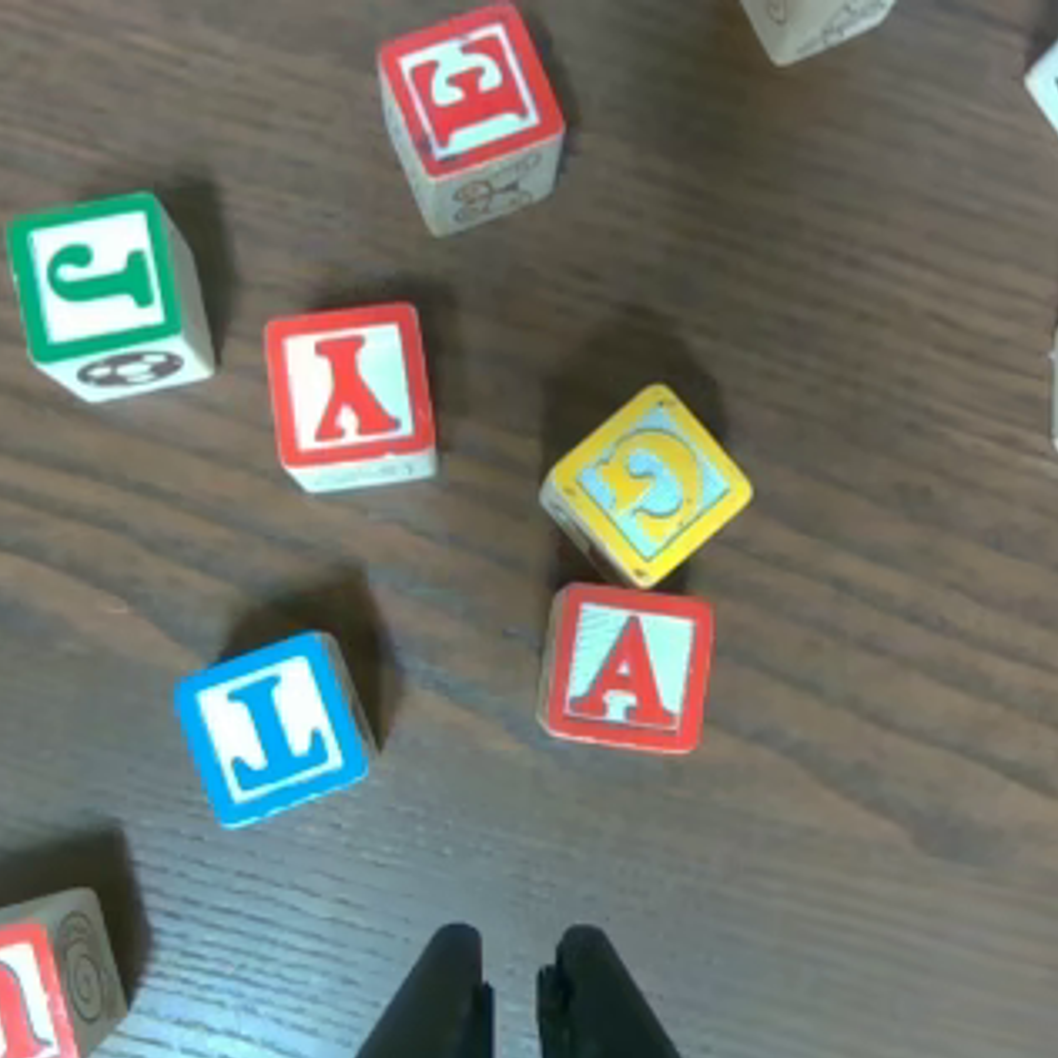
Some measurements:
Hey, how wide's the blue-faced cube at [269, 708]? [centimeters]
3.2 centimeters

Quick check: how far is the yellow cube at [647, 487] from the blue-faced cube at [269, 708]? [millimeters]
85 millimeters

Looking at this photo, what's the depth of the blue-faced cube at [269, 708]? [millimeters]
209 millimeters

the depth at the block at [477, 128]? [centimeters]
21.6 centimeters

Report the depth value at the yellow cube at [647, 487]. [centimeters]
21.4 centimeters

